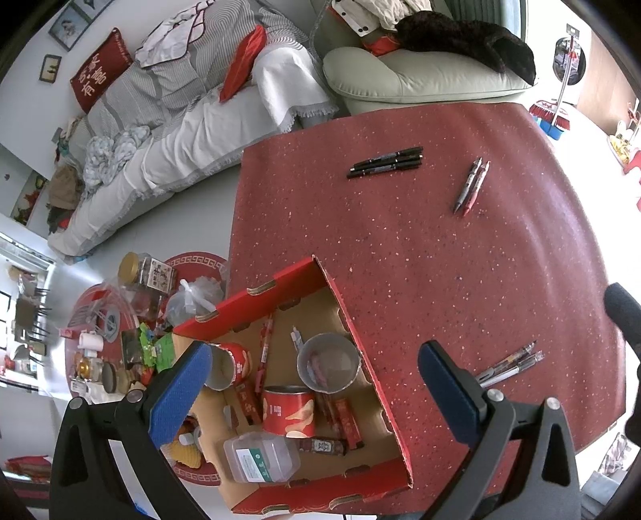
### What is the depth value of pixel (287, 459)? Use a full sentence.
Seen from the camera, pixel (287, 459) lies at a depth of 10.0 inches.

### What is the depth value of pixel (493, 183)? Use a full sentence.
Seen from the camera, pixel (493, 183) lies at a depth of 12.9 inches.

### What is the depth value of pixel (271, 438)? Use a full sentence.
Seen from the camera, pixel (271, 438) lies at a depth of 10.1 inches.

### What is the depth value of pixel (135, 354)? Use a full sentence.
Seen from the camera, pixel (135, 354) lies at a depth of 19.3 inches.

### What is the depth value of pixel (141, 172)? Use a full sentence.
Seen from the camera, pixel (141, 172) lies at a depth of 40.7 inches.

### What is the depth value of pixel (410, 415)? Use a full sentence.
Seen from the camera, pixel (410, 415) lies at a depth of 10.7 inches.

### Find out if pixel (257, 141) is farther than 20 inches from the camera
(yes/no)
Yes

